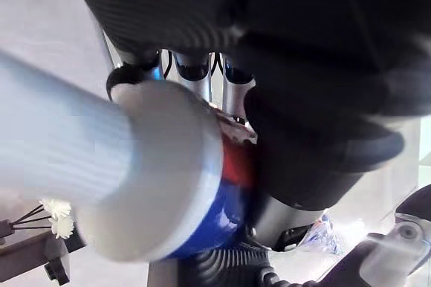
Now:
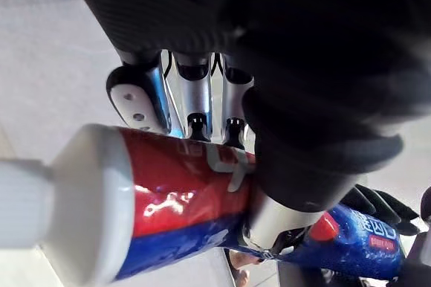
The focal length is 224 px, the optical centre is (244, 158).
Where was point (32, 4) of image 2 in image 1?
out of view
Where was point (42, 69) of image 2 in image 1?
out of view
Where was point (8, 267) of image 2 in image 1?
out of view
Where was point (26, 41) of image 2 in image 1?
out of view
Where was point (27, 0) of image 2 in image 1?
out of view
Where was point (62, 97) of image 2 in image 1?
out of view
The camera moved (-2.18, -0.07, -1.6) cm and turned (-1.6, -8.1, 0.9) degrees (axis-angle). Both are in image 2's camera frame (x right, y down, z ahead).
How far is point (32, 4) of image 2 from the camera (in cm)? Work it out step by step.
In image 1: out of view, so can't triangulate
Depth by eye ≈ 35.7 cm
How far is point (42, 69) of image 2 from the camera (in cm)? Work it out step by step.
In image 1: out of view, so can't triangulate
Depth by eye ≈ 37.6 cm
